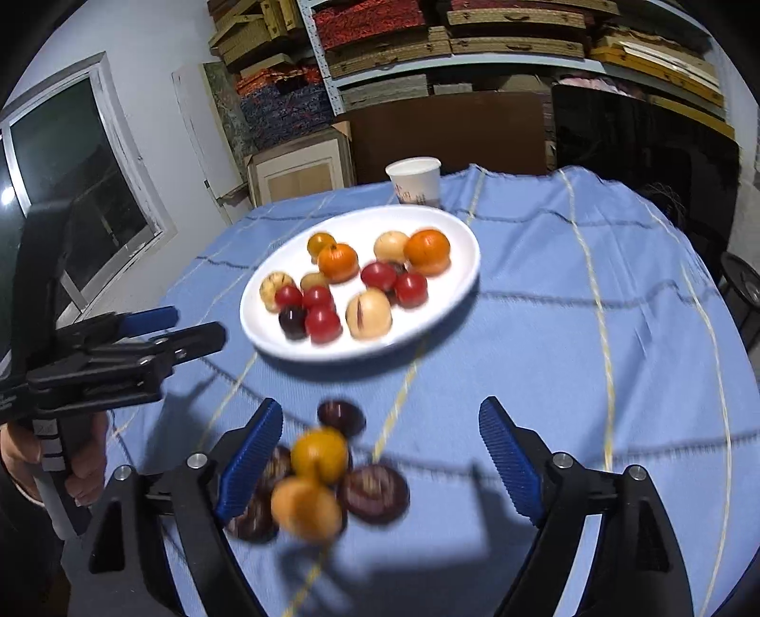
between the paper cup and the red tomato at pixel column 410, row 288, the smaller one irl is the red tomato.
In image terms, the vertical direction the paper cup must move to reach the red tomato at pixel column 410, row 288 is down.
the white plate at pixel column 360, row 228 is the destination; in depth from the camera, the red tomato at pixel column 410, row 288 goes farther
